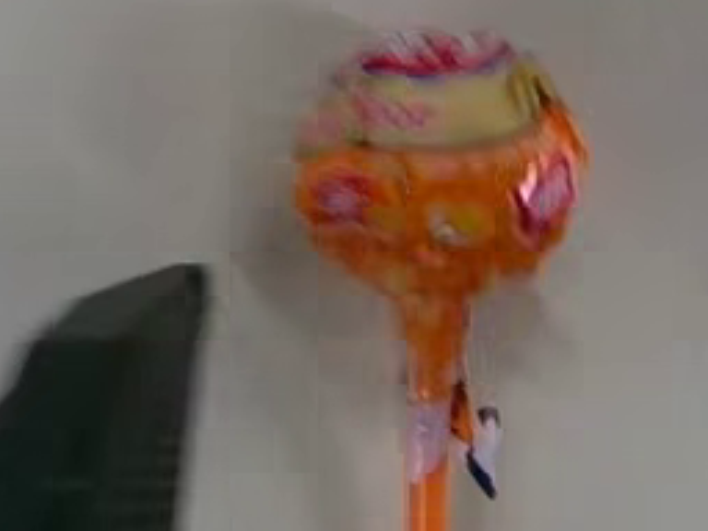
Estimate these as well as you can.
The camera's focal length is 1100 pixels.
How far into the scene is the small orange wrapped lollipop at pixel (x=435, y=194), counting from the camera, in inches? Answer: 3.8 in
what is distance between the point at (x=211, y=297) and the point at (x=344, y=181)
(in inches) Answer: 0.9 in
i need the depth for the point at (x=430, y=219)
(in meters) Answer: 0.097 m
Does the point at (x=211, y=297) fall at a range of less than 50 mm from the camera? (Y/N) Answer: N
